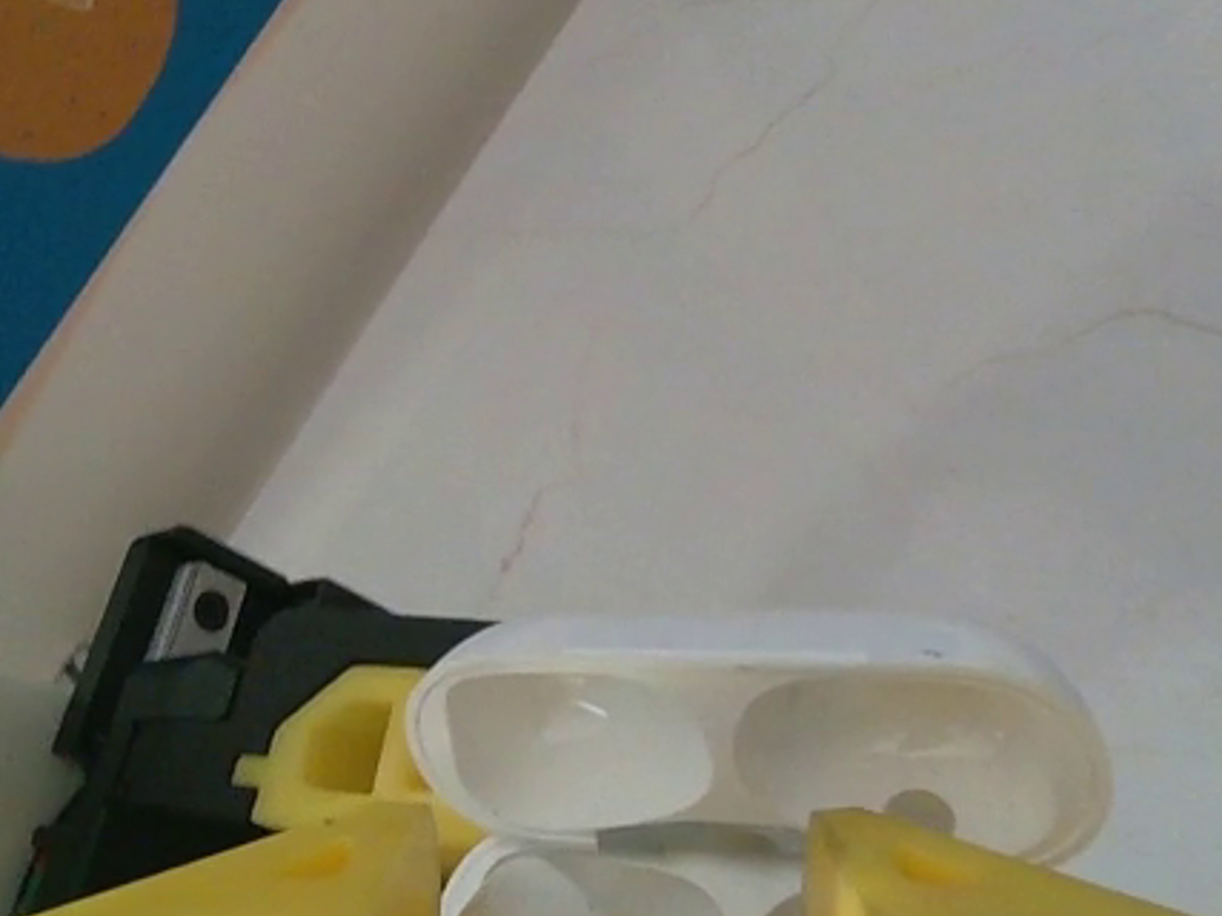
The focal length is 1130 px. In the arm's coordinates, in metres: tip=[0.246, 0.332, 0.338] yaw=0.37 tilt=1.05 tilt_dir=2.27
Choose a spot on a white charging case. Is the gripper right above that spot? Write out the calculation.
White charging case: pixel (648, 762)
Going straight down, the gripper lands at: (663, 870)
Gap right in the picture ≈ 0.002 m
Gap up in the picture ≈ 0.008 m
Picture right, in the arm's axes = (cos(yaw), sin(yaw)) = (cos(0.37), sin(0.37)) = (0.932, 0.362)
Picture up, in the arm's axes = (-sin(yaw), cos(yaw)) = (-0.362, 0.932)
Move = gap right × picture right + gap up × picture up = 0.002 × (0.932, 0.362) + 0.008 × (-0.362, 0.932) = (-0.001, 0.008) m
Target = tip + move = (0.246, 0.332) + (-0.001, 0.008) = (0.245, 0.340) m
Length of the move = √((-0.001)² + 0.008²) = 0.008 m
Lined up (within 0.02 m)? 0.008 < 0.02, so yes
